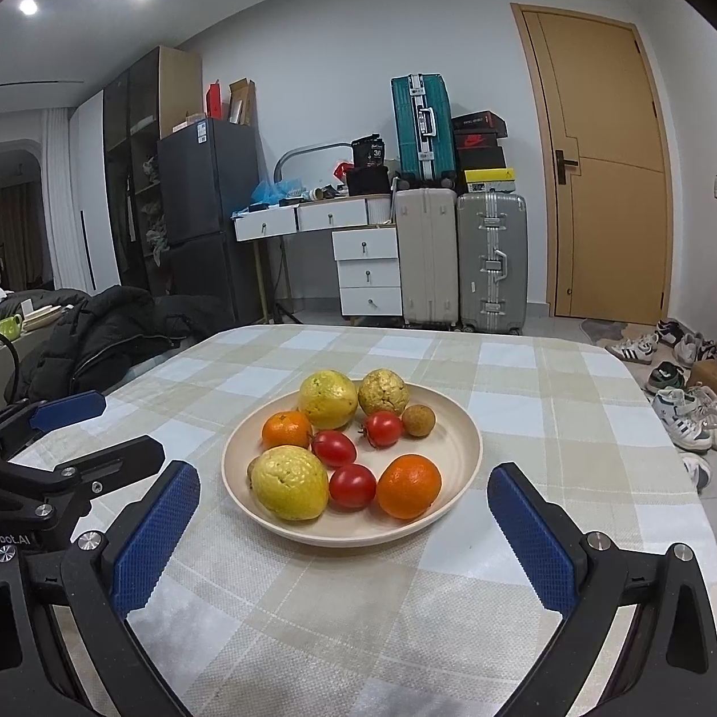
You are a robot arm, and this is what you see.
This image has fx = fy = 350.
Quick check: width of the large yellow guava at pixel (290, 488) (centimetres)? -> That'd be about 5.2 centimetres.
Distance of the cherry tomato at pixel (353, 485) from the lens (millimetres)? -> About 227 millimetres from the camera.
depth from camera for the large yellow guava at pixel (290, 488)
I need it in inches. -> Looks like 8.3 inches.
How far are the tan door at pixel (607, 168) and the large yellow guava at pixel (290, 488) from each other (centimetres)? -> Around 266.4 centimetres, point to point.
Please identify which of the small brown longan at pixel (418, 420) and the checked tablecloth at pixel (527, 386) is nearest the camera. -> That would be the small brown longan.
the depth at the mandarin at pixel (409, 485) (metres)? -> Depth: 0.208 metres.
